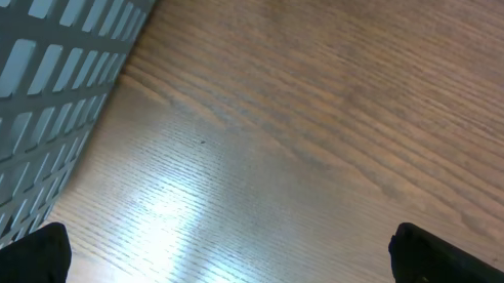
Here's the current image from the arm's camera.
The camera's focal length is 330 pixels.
(1) How far are the tips of the gripper jaws from the grey basket near (23, 11)?
A: 0.187 m
B: 0.306 m
C: 0.501 m
D: 0.114 m
Solution: D
